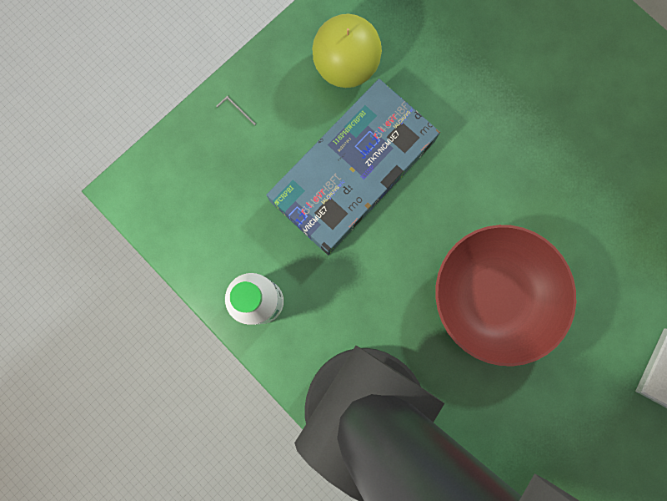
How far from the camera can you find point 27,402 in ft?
4.456

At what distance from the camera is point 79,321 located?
1.386 metres

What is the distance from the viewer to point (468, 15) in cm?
67.0

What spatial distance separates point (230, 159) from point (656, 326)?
0.543m

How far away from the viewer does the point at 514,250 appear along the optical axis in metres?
0.612

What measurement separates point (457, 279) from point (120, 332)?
1056 mm

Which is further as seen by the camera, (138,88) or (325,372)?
(138,88)

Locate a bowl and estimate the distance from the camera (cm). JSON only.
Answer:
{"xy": [505, 295], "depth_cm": 61.9}

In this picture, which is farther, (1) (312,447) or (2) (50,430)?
(2) (50,430)

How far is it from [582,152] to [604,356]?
246mm

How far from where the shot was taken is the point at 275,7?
150.5 centimetres

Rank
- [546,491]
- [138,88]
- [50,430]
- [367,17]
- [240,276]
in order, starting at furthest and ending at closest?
[138,88]
[50,430]
[367,17]
[240,276]
[546,491]

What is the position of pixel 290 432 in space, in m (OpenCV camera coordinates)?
(-0.110, 0.464, 1.348)

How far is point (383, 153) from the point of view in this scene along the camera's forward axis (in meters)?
0.609

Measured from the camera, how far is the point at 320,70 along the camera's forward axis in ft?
2.017

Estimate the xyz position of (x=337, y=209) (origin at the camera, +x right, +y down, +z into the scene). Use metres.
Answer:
(0.004, -0.047, 0.600)

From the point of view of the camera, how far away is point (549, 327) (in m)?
0.592

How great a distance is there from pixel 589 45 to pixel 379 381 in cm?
50.8
